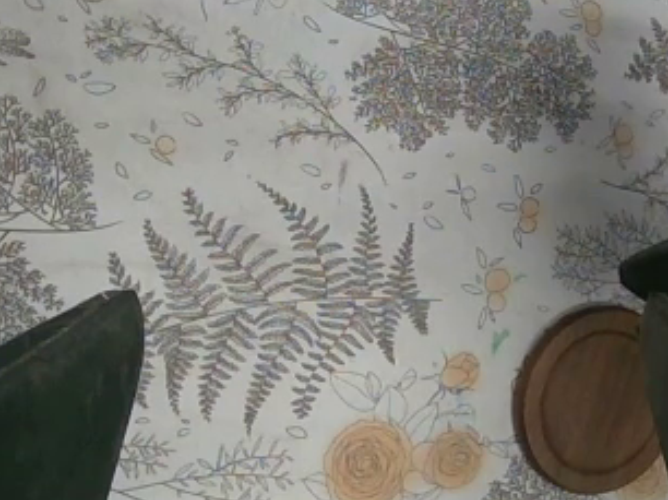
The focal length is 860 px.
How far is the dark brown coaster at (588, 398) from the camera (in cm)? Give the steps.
True span ≈ 8.8 cm
Opposite edges: (569, 312), (593, 492)
Span in pixels = √((593 − 569)² + (492 − 312)²) = 182 px
Distance from the camera = focal length × true span / span in pixels = 860 × 8.8 / 182 = 41.6 cm
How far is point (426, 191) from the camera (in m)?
0.372
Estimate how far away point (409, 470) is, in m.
0.376
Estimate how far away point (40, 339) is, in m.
0.115
